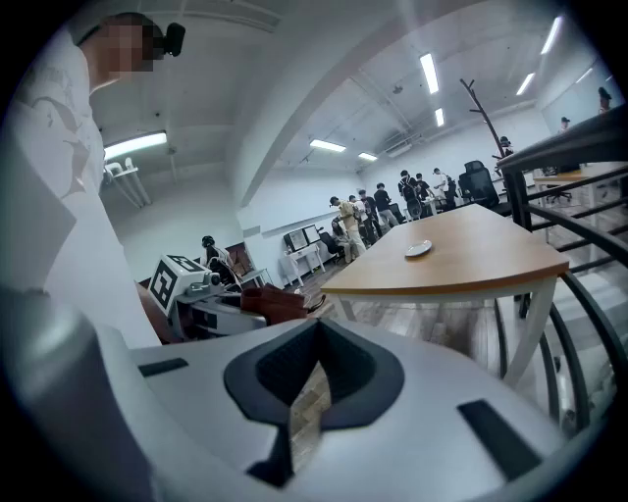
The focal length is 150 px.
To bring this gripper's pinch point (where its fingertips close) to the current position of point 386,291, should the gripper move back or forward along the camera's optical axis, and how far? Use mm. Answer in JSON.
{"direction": "forward", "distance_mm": 310}

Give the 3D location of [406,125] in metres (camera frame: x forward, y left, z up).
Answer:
(3.279, -2.739, 3.859)

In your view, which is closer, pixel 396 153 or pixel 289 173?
pixel 289 173

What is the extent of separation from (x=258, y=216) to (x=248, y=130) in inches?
70.66

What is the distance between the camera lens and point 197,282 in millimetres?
189

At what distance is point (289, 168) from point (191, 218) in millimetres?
2717

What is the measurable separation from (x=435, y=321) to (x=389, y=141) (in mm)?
5535

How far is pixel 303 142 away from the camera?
299.3 cm

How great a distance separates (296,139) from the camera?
2.815 metres

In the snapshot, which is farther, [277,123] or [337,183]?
[337,183]

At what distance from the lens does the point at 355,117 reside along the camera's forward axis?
2648 mm

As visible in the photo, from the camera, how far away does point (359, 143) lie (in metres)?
3.948

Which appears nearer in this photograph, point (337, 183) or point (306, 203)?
point (306, 203)

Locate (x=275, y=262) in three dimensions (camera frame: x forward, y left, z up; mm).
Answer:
(3290, 944, -249)

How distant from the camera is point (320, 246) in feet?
13.098

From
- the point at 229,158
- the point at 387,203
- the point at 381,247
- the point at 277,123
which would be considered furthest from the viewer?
the point at 387,203

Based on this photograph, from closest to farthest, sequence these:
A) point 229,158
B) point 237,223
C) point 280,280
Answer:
point 229,158 → point 237,223 → point 280,280

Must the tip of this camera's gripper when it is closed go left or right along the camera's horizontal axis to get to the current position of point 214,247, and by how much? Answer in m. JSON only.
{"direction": "left", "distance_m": 1.327}

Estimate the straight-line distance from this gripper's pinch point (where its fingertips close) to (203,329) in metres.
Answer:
0.169

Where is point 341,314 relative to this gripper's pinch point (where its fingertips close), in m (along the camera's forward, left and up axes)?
(0.514, -0.118, -0.225)

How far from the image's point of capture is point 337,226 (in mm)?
3410

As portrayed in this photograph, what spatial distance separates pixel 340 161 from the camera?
4.590 metres

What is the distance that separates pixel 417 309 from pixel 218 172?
4.013 metres

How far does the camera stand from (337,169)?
4.922 meters

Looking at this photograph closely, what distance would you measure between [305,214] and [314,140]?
1.822 m

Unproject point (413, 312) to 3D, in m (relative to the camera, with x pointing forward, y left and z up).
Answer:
(1.171, -0.893, -0.564)

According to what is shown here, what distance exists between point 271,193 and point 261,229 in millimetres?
948
